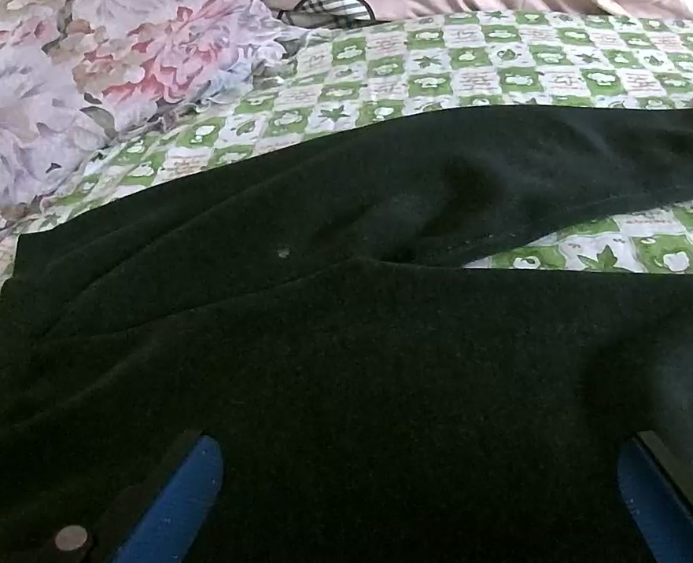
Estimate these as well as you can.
From where the picture was taken, the point at (x=487, y=299) is about 19 cm away.
Straight-line distance, the point at (x=60, y=269) to the point at (x=80, y=273): 2 cm.
Comparing how far the point at (x=486, y=343) and the point at (x=72, y=65) are from the camera, the nearer is the point at (x=486, y=343).
Of the point at (x=280, y=505) and the point at (x=80, y=273), the one in front from the camera's view is the point at (x=280, y=505).
